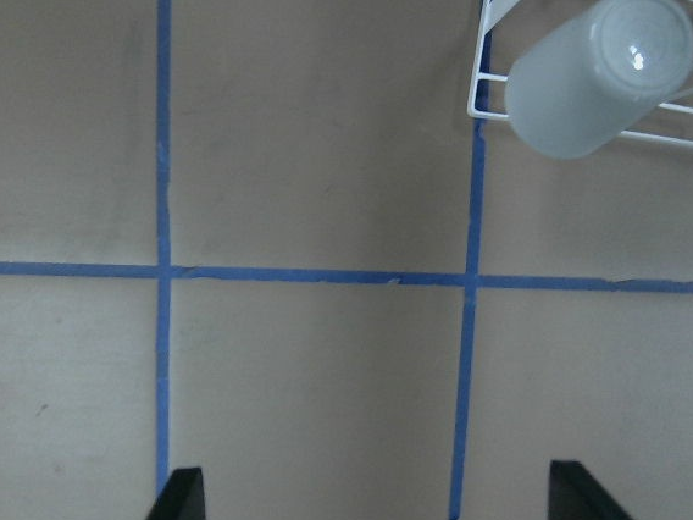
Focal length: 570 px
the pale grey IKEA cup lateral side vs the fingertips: Right.
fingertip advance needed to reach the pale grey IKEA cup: 4.9 inches.
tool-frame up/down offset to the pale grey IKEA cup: 5.7 inches up.
